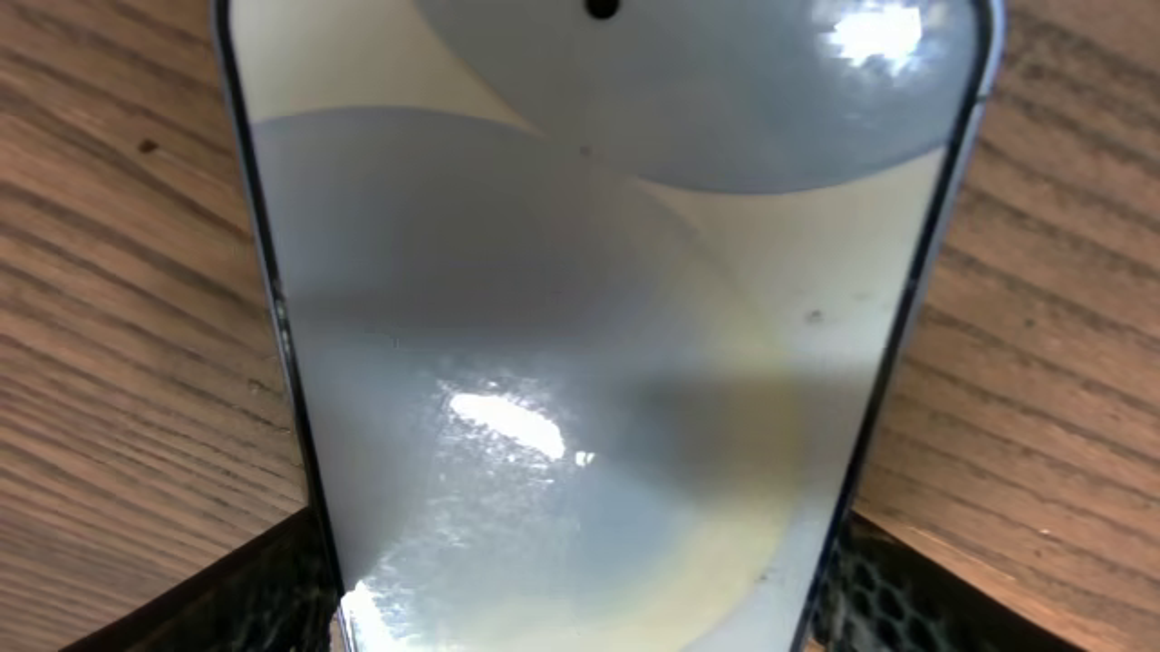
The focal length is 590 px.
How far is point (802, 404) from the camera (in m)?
0.074
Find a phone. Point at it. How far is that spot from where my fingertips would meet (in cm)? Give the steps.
Where the fingertips would meet: pixel (575, 535), depth ≈ 9.5 cm
Phone: pixel (602, 196), depth ≈ 6.2 cm
Forward = object depth − fingertip depth = 6.2 − 9.5 = -3.3 cm
Right of the fingertips ≈ 0.3 cm
Down from the fingertips ≈ -4.7 cm
Straight-line distance = √(forward² + right² + down²) = √((-3.3)² + 0.3² + (-4.7)²) = 5.8 cm
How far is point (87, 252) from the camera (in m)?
0.076
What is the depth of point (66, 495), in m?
0.094
